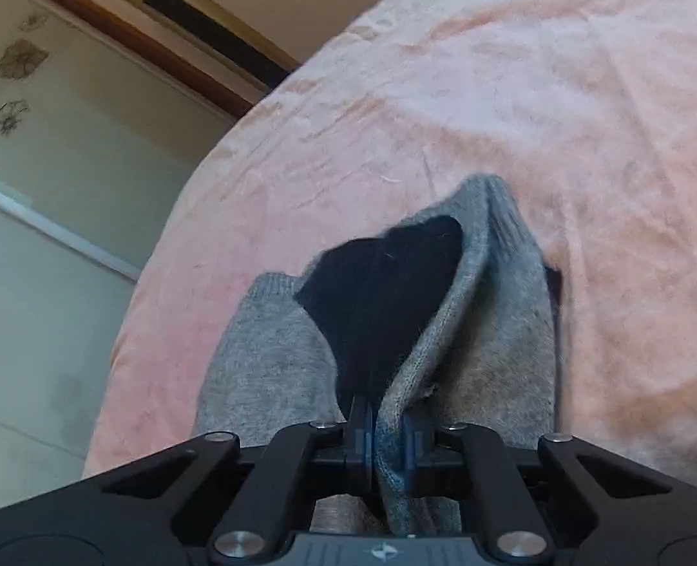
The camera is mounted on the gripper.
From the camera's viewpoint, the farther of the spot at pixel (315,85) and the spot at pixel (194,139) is the spot at pixel (194,139).
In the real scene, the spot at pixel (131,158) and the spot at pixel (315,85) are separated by 91.4 cm, point to point.
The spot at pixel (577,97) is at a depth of 19.8 cm.
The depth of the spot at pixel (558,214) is 18.1 cm.
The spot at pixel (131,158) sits 122.8 cm from the camera.
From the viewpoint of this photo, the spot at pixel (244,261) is 44.6 cm away.
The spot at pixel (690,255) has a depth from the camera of 12.5 cm.
